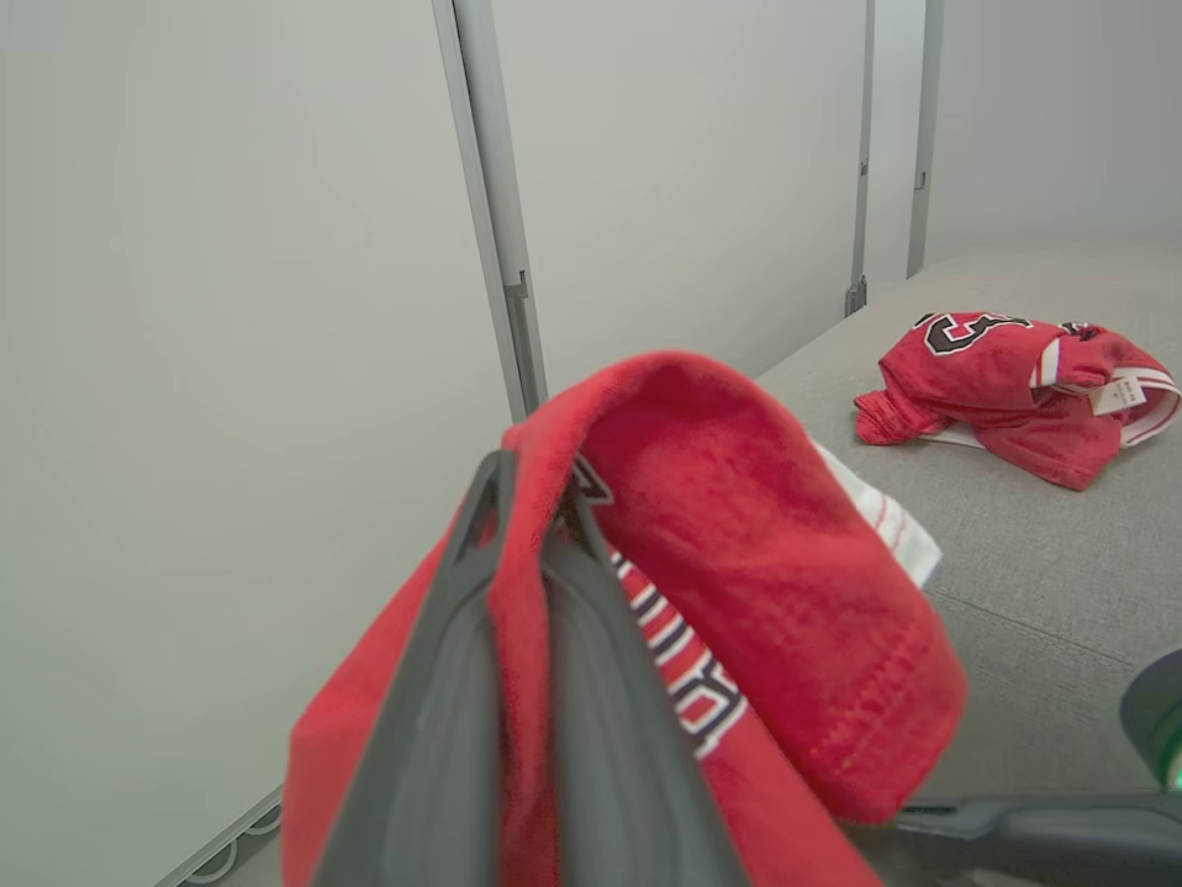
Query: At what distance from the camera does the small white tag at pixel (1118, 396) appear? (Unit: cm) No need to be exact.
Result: The small white tag at pixel (1118, 396) lies at roughly 41 cm from the camera.
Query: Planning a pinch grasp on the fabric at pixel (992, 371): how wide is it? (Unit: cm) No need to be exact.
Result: The breadth of the fabric at pixel (992, 371) is about 10 cm.
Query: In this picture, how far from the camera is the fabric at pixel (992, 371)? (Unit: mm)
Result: Along the camera's viewing axis, the fabric at pixel (992, 371) is 441 mm out.
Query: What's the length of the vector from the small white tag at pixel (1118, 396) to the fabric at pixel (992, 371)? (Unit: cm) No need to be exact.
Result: Going straight from the small white tag at pixel (1118, 396) to the fabric at pixel (992, 371) covers 8 cm.
